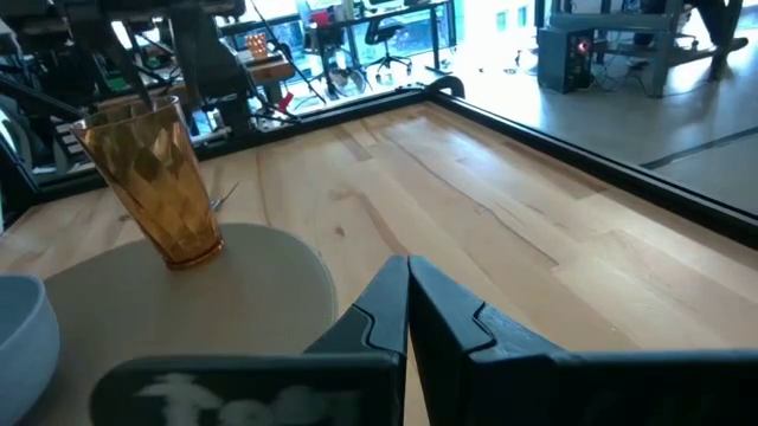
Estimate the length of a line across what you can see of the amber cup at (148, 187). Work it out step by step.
Actual size ≈ 16.8 cm
Opposite edges: (121, 105), (176, 269)
Size in the image = √((176 − 121)² + (269 − 105)²) = 173 px
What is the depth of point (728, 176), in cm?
185.8
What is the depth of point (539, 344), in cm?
6.2
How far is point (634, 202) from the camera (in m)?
0.364
